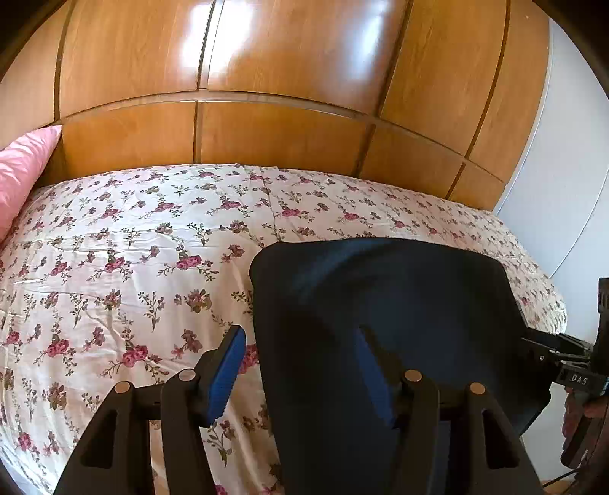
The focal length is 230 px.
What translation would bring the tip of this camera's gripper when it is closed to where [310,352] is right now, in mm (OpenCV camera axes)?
(8, 30, 33)

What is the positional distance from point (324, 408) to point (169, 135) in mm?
523

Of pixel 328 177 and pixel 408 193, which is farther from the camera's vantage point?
pixel 408 193

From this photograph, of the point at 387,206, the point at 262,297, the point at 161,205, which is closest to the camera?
the point at 262,297

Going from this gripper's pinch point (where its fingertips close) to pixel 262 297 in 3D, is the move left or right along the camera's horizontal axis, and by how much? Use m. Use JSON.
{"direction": "left", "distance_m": 0.031}

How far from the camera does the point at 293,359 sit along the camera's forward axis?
0.523ft

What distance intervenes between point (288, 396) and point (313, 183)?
0.369m

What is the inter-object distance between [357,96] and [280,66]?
0.178m

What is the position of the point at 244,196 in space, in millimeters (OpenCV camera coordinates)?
(-84, -103, 339)

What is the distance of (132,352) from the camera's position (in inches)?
5.84

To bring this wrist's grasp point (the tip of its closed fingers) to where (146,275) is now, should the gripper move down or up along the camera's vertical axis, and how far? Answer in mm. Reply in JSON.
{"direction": "up", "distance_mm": 23}

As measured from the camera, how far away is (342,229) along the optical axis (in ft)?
1.087

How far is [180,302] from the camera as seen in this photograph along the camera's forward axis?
0.196 meters

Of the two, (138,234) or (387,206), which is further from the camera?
(387,206)

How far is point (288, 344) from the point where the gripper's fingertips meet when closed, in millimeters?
45

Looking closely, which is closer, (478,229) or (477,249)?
(477,249)

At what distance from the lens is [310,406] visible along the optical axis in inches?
5.40

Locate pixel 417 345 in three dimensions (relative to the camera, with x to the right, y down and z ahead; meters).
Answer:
(0.100, 0.069, 0.174)

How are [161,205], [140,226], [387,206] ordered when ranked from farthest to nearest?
1. [387,206]
2. [161,205]
3. [140,226]

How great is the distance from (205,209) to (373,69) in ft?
1.479

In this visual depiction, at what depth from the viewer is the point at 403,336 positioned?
0.586ft

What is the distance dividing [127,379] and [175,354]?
0.161 ft

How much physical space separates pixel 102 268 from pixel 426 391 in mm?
307

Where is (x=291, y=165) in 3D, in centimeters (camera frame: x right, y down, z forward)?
(-1.9, -22.3, 49.4)

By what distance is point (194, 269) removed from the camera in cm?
22.8

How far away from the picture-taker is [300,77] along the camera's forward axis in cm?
35.5

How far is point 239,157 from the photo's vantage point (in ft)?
1.491
